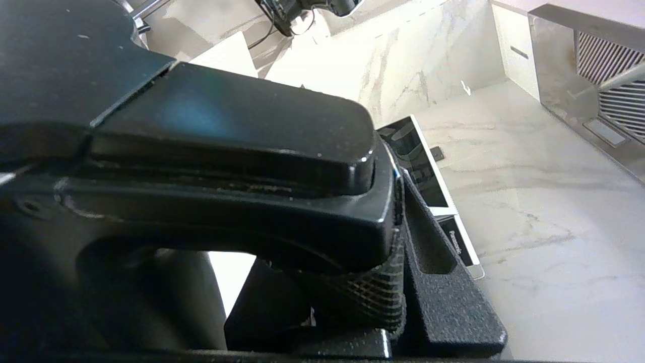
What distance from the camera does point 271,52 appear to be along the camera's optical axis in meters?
1.218

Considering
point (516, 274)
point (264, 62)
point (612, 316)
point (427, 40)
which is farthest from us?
point (427, 40)

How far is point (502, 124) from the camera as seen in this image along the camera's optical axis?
1.210 m

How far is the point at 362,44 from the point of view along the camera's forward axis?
4.760 ft

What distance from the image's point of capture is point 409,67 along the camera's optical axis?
149.5 cm

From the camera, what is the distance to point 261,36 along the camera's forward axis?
4.082ft

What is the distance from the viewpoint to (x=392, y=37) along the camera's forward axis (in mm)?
1424

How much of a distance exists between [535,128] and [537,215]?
396 mm

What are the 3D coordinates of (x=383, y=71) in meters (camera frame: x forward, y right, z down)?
(1.513, 0.281, -0.527)

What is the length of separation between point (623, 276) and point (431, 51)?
3.669ft

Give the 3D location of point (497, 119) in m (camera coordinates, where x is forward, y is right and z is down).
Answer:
(1.242, 0.673, -0.250)

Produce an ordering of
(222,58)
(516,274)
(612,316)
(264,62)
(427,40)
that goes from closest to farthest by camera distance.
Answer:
1. (222,58)
2. (612,316)
3. (516,274)
4. (264,62)
5. (427,40)

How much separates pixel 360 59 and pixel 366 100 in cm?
20.0

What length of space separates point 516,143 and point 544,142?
0.274 ft

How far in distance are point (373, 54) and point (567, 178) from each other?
92.9cm

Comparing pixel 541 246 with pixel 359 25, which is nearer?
pixel 541 246

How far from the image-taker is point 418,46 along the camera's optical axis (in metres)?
1.439

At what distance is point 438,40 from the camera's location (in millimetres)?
1419

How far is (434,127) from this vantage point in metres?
1.407

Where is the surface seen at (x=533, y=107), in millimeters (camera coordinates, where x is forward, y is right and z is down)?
(1181, 775, -281)

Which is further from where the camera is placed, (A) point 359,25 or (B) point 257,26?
(A) point 359,25

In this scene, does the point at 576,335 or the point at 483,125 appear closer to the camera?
the point at 576,335

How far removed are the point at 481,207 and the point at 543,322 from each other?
14.40 inches
